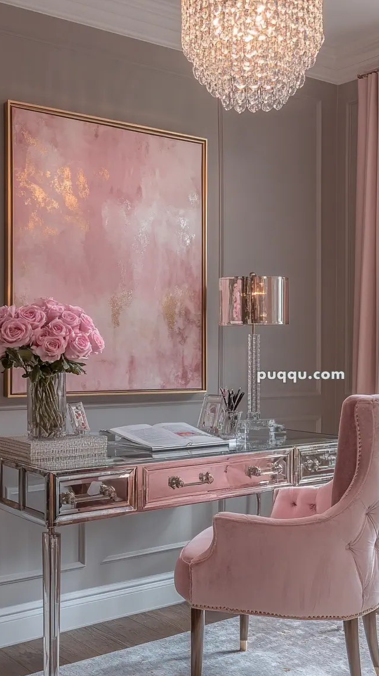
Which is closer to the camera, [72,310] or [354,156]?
[72,310]

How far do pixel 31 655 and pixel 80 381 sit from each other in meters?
1.13

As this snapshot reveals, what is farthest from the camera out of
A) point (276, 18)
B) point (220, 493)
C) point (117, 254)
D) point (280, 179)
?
point (280, 179)

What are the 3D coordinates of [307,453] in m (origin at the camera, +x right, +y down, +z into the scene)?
(0.48, 0.47, 2.97)

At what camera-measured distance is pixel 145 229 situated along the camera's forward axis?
341 centimetres

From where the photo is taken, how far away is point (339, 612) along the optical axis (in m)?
2.25

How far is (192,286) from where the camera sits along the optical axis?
356cm

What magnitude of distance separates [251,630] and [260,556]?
3.30 feet

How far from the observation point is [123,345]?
131 inches

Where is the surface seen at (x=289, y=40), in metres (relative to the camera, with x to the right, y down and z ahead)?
(0.31, -0.92, 2.31)

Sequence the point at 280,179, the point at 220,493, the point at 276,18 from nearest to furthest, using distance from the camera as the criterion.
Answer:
the point at 276,18 → the point at 220,493 → the point at 280,179

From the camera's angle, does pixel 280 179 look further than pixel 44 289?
Yes

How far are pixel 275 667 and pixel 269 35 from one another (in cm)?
220

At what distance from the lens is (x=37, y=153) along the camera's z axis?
3.11 m

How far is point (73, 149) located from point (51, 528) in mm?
1697

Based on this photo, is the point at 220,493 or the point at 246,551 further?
the point at 220,493

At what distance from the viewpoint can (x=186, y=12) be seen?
7.79ft

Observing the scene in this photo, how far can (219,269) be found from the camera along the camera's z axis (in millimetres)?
3689

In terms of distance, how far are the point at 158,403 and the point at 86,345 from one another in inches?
41.9

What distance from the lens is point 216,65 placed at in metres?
2.39

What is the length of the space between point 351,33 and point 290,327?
154 cm

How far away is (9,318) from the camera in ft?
7.91

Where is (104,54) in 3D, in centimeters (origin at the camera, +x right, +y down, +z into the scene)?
(-38, -126, 333)
